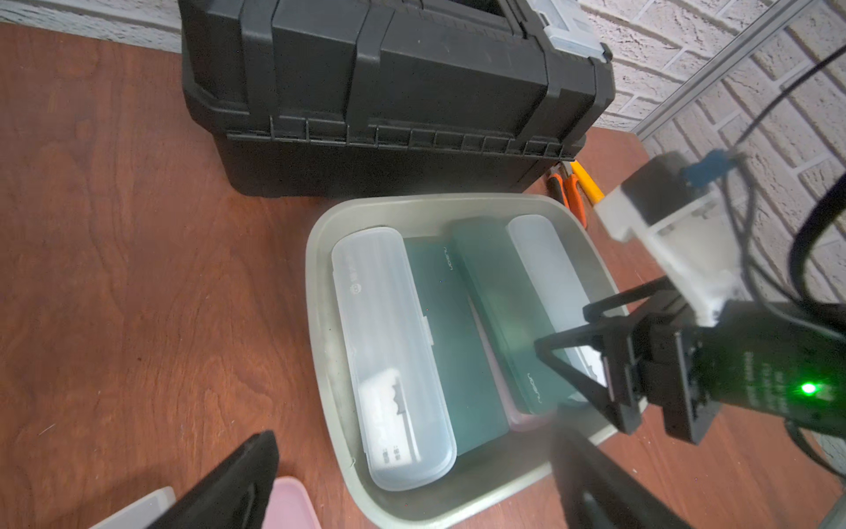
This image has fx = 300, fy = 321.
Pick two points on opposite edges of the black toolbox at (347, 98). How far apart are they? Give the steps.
True span: about 39.2 cm
Opposite edges: (185, 98), (613, 98)
Span in pixels = 613 - 185 = 428 px
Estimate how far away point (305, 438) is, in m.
0.248
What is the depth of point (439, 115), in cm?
27.4
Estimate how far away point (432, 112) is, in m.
0.267
